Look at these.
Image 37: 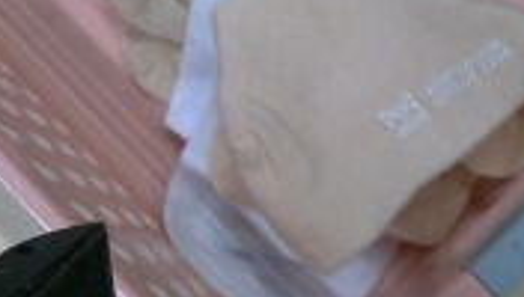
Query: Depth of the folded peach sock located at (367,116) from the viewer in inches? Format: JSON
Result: {"estimate_in": 7.8}
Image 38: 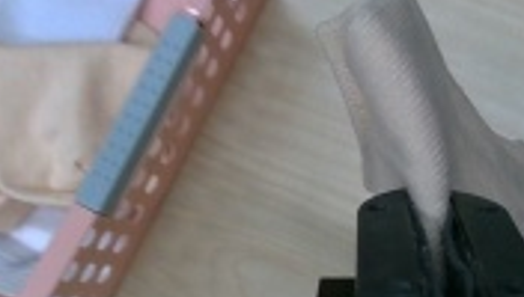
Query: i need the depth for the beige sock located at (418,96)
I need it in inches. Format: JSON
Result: {"estimate_in": 4.2}
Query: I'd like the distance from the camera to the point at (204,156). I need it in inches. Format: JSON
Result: {"estimate_in": 12.8}
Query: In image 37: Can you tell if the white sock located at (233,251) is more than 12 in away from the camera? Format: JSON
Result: {"estimate": false}
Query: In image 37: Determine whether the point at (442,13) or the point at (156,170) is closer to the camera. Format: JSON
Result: {"estimate": "point at (442,13)"}
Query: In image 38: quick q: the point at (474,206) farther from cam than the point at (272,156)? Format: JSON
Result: {"estimate": false}
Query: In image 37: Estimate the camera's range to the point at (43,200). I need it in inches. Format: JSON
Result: {"estimate_in": 6.5}
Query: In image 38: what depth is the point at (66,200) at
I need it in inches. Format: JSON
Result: {"estimate_in": 11.7}
